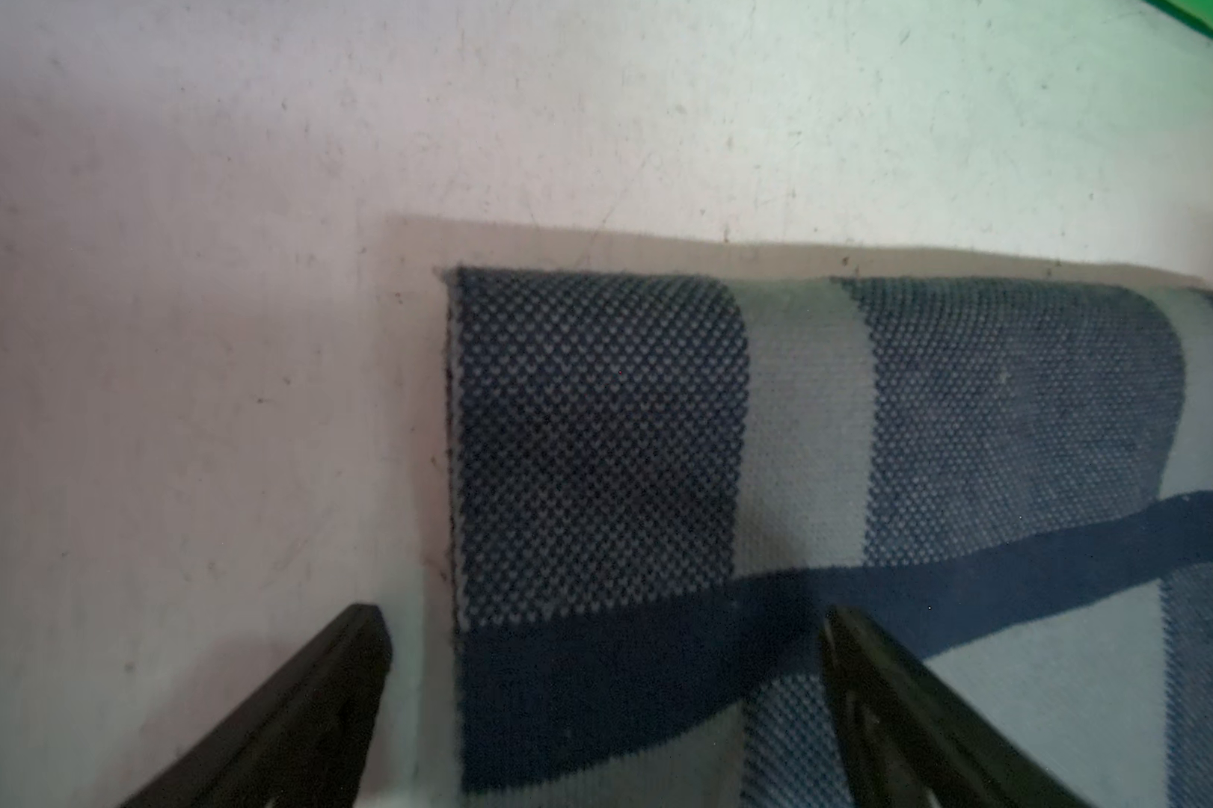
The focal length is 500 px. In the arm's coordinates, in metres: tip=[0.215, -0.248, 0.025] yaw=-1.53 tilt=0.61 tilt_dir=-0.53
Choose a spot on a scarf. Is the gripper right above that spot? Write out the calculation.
Scarf: pixel (968, 416)
Going straight down, the gripper lands at: (599, 635)
Offset right in the picture ≈ 0.080 m
Offset up in the picture ≈ 0.037 m
Picture right, in the arm's axes = (cos(yaw), sin(yaw)) = (cos(-1.53), sin(-1.53)) = (0.041, -0.999)
Picture up, in the arm's axes = (-sin(yaw), cos(yaw)) = (0.999, 0.041)
Move = offset right × picture right + offset up × picture up = 0.080 × (0.041, -0.999) + 0.037 × (0.999, 0.041) = (0.040, -0.078) m
New position = tip + move = (0.215, -0.248) + (0.040, -0.078) = (0.255, -0.326) m
Length of the move = √(0.040² + (-0.078)²) = 0.088 m
Lined up (within 0.02 m)? 0.088 ≥ 0.02, so no
